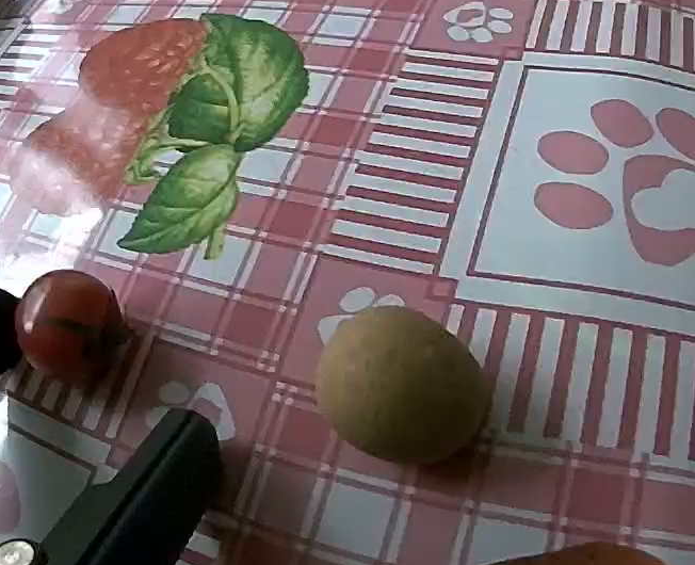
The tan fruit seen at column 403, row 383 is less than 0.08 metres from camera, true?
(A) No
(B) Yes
A

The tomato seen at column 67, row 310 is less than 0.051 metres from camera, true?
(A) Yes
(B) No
B

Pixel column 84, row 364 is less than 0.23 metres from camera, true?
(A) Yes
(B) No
A

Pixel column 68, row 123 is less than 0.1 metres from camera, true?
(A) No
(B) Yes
A

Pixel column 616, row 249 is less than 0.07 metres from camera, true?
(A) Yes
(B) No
B

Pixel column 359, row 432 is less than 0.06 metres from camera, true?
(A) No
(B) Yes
A

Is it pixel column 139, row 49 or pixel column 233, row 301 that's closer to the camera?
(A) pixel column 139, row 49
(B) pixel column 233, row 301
B

